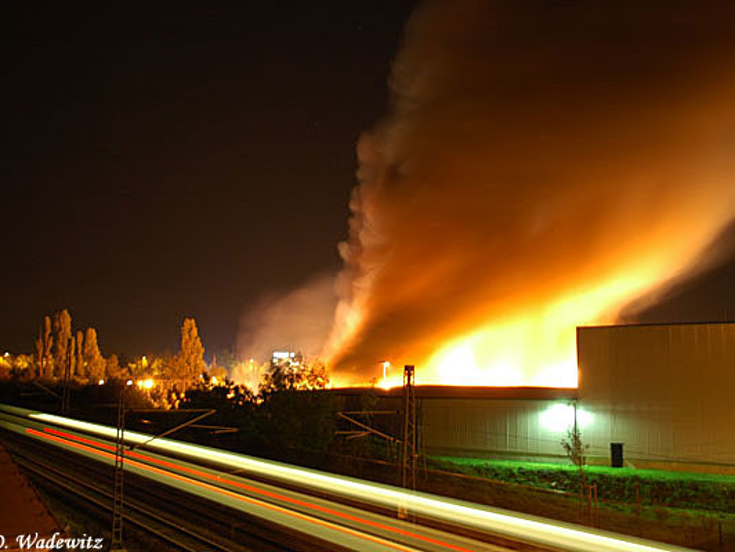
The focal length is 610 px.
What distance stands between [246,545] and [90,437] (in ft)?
72.3

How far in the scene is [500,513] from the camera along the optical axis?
43.9 feet

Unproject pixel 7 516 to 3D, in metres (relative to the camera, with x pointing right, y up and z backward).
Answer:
(-8.32, -5.57, -14.31)

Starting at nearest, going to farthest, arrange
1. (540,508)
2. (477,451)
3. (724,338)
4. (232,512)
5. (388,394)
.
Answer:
(232,512), (540,508), (724,338), (477,451), (388,394)

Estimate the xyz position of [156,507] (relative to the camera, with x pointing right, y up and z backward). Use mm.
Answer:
(-7496, -8233, -21936)

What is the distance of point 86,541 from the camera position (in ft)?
54.6

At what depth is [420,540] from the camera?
13.8 meters

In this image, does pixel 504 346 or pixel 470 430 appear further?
pixel 504 346

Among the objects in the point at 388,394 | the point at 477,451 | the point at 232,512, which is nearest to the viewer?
the point at 232,512

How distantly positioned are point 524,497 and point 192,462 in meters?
15.7

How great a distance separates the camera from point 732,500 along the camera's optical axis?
1157 inches

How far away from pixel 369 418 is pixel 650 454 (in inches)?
806

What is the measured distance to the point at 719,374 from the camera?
34556mm

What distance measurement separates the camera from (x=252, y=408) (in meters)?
39.9

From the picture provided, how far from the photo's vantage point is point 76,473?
27.8 meters

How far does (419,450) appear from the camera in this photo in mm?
42552

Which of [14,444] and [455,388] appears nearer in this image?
[14,444]

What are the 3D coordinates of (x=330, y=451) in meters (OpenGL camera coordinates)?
(-2.28, -11.01, -38.33)

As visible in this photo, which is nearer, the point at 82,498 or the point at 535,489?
the point at 82,498

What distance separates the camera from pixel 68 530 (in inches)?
646

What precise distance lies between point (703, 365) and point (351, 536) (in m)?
28.4

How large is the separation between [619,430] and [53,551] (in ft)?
108

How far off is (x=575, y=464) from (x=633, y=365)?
7.23 m
